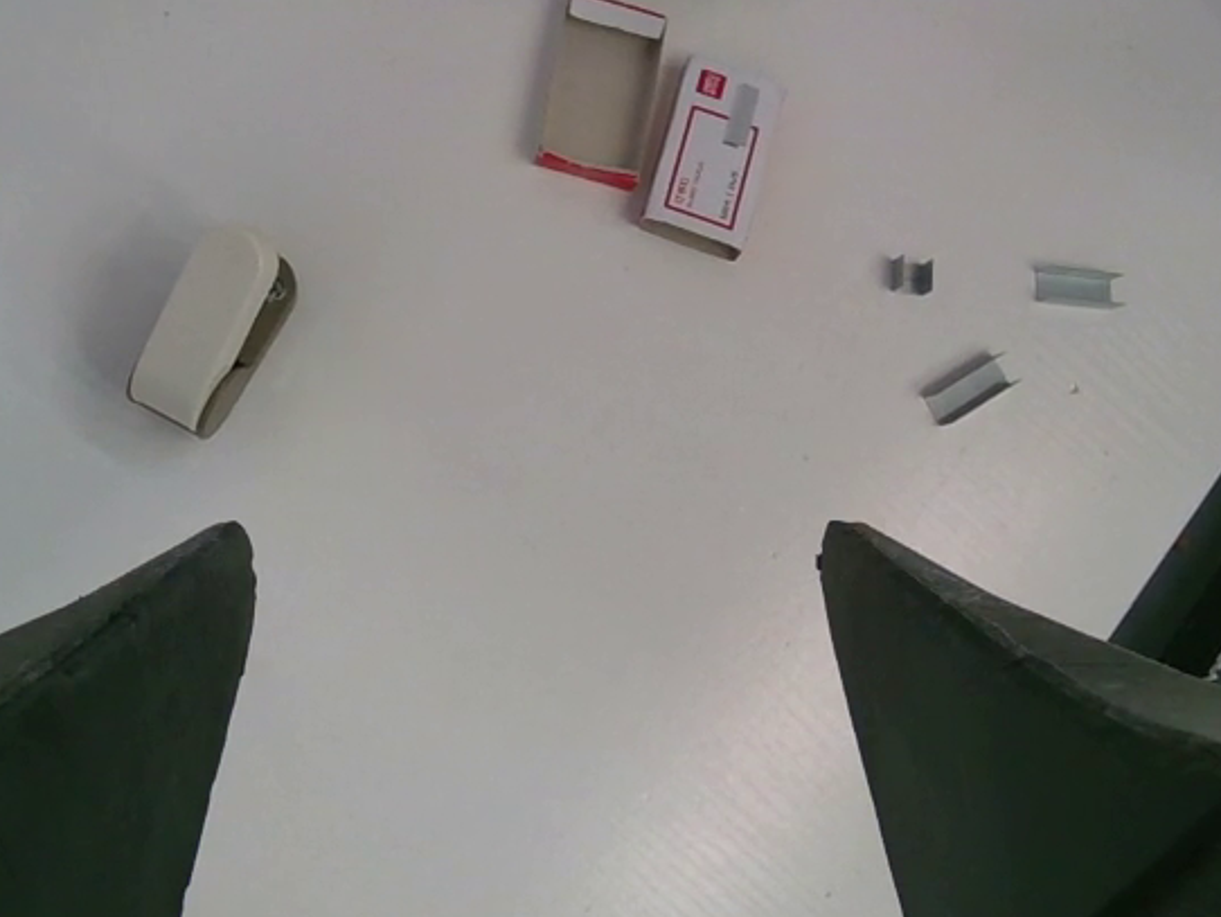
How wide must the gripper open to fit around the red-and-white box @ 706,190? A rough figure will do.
37 mm

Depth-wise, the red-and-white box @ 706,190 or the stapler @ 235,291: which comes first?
the stapler

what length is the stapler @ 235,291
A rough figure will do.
61 mm

